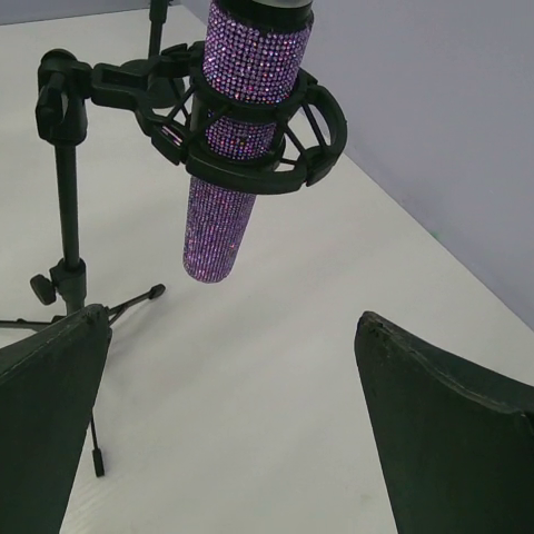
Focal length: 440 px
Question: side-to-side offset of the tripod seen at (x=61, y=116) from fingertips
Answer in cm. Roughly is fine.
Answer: 7 centimeters left

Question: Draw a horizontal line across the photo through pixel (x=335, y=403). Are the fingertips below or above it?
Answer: above

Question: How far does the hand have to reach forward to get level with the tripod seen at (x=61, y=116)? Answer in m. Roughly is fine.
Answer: about 0.08 meters

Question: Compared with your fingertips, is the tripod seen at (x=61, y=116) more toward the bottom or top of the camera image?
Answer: top

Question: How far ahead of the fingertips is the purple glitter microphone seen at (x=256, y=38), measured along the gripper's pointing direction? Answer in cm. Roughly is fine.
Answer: about 9 centimeters

